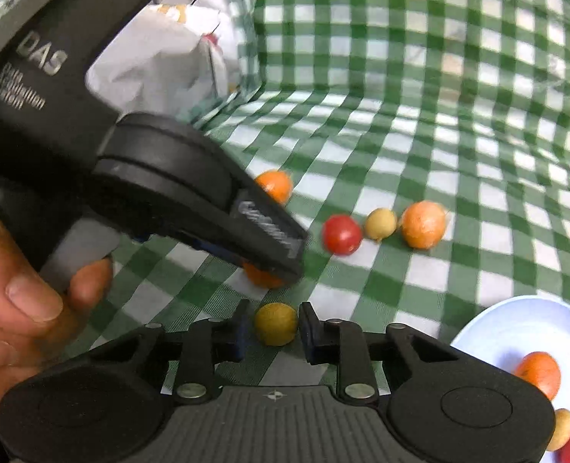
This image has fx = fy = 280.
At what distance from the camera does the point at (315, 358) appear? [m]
0.093 m
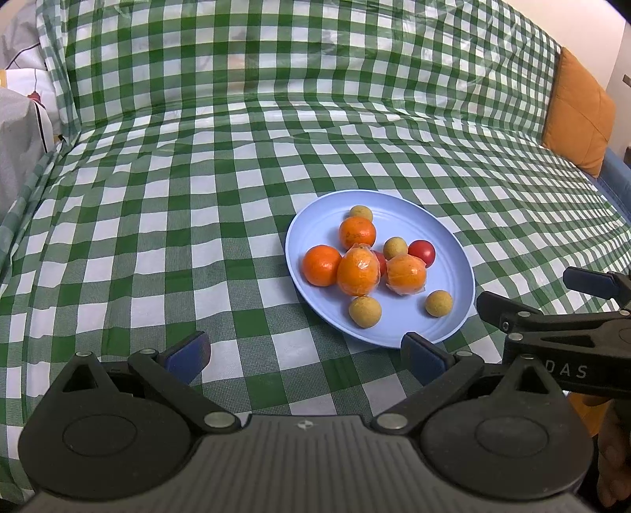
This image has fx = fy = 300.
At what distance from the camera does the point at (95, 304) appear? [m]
0.225 m
